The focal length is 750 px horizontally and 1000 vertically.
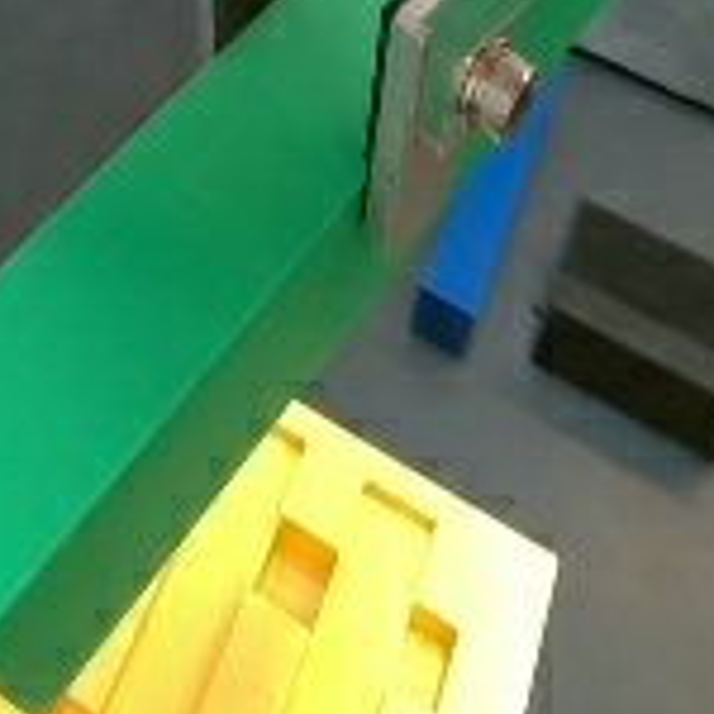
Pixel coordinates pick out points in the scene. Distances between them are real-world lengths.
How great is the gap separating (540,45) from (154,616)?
272 mm

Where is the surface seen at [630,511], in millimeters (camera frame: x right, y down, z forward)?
(159, 67, 464)

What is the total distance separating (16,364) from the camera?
4.79 inches

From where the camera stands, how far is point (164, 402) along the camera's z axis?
12.3 centimetres

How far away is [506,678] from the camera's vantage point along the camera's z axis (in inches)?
14.29

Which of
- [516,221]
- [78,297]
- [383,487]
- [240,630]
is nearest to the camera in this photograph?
[78,297]

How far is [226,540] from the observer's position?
38.1 centimetres

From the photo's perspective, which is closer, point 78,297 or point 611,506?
point 78,297

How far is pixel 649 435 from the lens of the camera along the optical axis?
485 mm

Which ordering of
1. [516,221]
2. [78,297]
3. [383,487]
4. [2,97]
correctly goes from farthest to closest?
[516,221], [2,97], [383,487], [78,297]

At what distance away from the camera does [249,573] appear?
376 millimetres

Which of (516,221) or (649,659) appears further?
(516,221)

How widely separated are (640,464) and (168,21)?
0.390 meters

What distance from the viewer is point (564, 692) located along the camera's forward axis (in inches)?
16.44

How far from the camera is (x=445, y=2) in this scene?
116mm

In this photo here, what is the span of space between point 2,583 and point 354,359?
1.243ft

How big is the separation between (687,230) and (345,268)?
47.0cm

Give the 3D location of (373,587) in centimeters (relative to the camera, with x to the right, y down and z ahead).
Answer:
(0.7, 8.5, 38.1)

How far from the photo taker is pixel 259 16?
0.521 feet

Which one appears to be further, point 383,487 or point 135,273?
point 383,487

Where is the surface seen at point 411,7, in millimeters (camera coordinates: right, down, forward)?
(9, -41, 116)

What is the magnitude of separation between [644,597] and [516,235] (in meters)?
0.195

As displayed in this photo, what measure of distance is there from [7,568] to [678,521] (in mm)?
430
